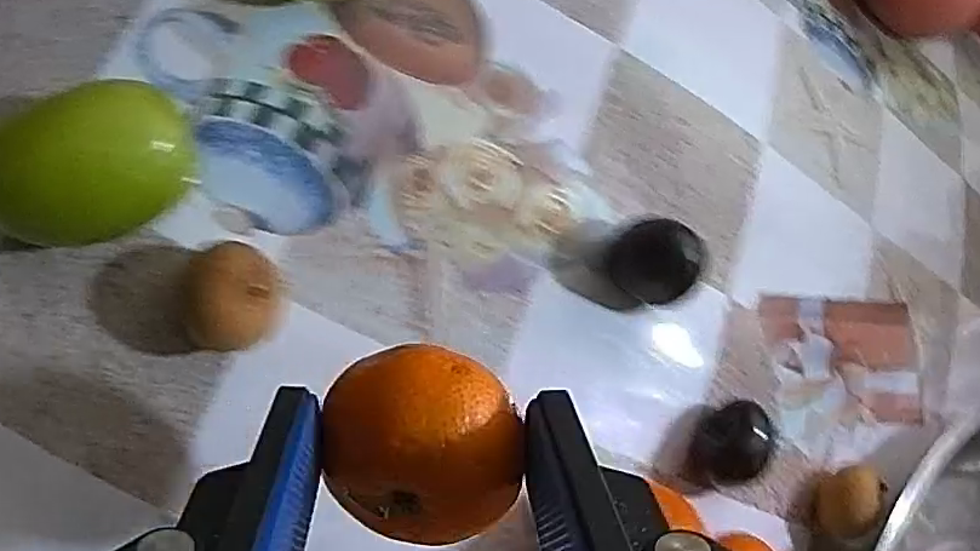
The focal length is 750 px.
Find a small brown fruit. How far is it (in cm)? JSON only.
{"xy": [235, 297], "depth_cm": 16.1}
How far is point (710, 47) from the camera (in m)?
0.25
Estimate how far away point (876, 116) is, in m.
0.28
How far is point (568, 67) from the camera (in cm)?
23.2
